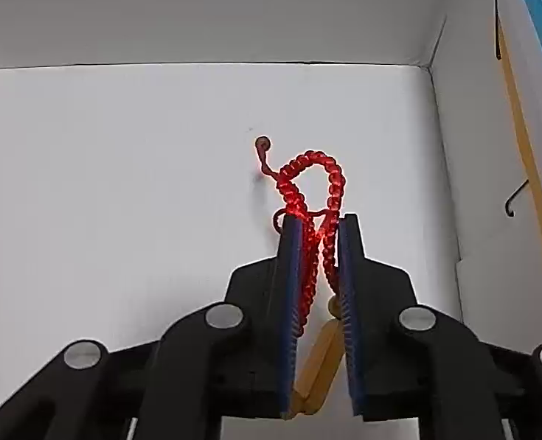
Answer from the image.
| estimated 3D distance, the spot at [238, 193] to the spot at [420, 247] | 8.9 cm |
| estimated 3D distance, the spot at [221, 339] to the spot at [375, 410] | 2.8 cm |
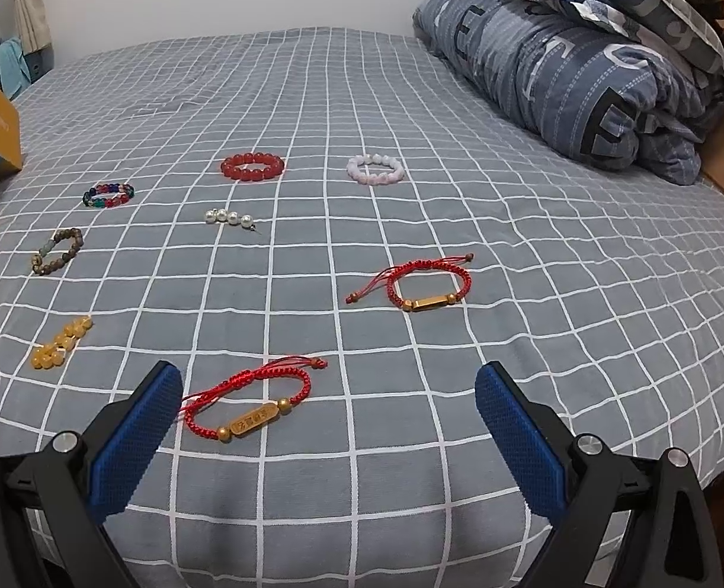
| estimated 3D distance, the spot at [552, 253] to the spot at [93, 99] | 105.1 cm |
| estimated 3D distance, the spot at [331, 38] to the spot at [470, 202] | 90.5 cm |
